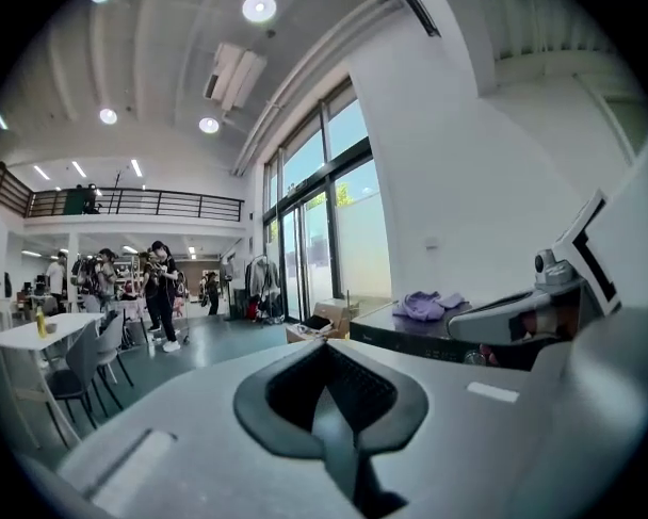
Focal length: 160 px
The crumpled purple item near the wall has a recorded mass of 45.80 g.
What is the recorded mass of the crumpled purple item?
The recorded mass of the crumpled purple item is 45.80 g.
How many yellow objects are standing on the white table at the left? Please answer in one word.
One
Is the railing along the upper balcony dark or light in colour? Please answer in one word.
Dark
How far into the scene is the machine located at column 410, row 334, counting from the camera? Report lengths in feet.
1.5 feet
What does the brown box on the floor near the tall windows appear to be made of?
The box appears to be made of cardboard.
